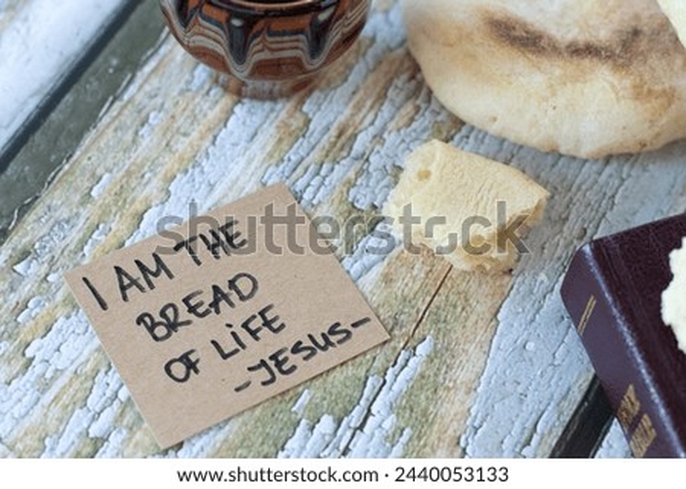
Question: More than 7 centimeters wide: is that true of the torn piece of bread seen at <465, 207>? Format: JSON
Answer: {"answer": false}

Question: Width of the cream colored cardboard tag greater than 5 centimeters? Format: JSON
Answer: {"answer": true}

Question: Say how far the torn piece of bread seen at <465, 207> is from the cream colored cardboard tag seen at <223, 311>. (in centimeters) Format: JSON
Answer: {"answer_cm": 9.6}

